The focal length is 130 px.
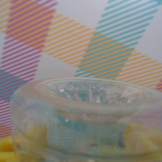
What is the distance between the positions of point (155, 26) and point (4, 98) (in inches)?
15.55

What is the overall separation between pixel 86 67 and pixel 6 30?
19.3cm

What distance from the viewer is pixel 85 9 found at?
0.252 meters

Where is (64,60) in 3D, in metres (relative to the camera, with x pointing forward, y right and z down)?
(0.296, -0.036, -0.045)

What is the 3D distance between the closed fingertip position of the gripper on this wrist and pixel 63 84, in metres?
0.162

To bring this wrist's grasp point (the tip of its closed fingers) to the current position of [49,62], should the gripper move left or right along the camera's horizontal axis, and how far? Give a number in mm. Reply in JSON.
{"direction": "left", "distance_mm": 73}

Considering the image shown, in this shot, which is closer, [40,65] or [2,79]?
[40,65]

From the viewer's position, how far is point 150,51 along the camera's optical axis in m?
0.265

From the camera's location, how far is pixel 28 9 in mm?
266

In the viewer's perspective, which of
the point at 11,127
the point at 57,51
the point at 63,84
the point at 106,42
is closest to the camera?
the point at 63,84

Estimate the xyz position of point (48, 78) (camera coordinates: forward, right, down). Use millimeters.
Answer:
(315, -78, -5)

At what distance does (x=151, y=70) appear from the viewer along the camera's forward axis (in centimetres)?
27.9

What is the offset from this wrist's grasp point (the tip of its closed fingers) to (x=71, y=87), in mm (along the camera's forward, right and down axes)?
(164, -21, -23)

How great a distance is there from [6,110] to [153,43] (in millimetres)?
406

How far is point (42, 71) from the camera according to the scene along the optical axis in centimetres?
31.3

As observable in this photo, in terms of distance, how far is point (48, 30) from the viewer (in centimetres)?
27.6

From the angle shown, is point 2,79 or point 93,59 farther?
point 2,79

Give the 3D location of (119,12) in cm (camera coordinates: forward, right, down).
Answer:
(24.6, 7.3, -12.9)

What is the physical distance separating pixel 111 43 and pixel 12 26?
214 millimetres

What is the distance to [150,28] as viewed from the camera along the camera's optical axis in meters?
0.250

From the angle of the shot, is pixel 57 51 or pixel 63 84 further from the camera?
pixel 57 51

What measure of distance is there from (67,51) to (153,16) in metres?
0.178

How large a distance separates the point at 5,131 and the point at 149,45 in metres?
0.456

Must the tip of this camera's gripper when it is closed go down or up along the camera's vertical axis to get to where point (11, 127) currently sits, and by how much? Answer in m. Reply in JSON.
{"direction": "down", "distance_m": 0.104}

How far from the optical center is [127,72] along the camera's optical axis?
288mm

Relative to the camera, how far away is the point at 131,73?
0.942ft

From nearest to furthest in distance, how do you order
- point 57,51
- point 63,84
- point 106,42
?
point 63,84 → point 106,42 → point 57,51
